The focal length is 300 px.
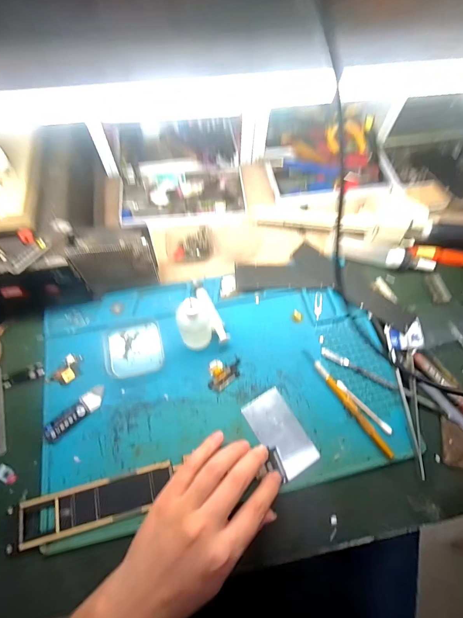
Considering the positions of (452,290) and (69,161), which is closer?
(69,161)

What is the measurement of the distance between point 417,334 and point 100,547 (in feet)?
1.299

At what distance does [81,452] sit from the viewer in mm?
298

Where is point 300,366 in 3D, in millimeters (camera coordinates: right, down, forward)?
(78, 65, 341)

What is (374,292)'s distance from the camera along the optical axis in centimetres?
38.7

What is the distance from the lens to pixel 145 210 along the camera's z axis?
1.438 ft

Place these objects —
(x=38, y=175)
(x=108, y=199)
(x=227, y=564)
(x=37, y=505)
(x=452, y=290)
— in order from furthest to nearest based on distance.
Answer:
(x=108, y=199), (x=452, y=290), (x=38, y=175), (x=37, y=505), (x=227, y=564)

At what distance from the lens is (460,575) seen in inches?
34.56

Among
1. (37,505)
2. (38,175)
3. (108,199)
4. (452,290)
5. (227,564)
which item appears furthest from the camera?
(108,199)

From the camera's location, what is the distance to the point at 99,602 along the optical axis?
0.233 meters

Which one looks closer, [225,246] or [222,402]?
[222,402]

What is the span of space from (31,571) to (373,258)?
49.4 centimetres

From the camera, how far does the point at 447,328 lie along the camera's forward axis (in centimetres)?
36.7

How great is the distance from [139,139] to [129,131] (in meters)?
0.018

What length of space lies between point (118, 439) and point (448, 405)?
0.352 m

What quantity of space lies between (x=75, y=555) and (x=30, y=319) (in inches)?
9.48

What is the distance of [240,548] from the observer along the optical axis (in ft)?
0.757

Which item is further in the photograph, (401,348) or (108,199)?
(108,199)

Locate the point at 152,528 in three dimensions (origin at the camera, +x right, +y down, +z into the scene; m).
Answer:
(-0.065, 0.180, 0.244)

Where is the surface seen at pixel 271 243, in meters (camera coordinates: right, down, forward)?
(0.053, -0.088, 0.409)

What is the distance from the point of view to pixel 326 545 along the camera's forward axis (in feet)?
0.898

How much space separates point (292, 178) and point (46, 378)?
421mm

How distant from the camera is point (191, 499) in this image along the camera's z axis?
245 mm
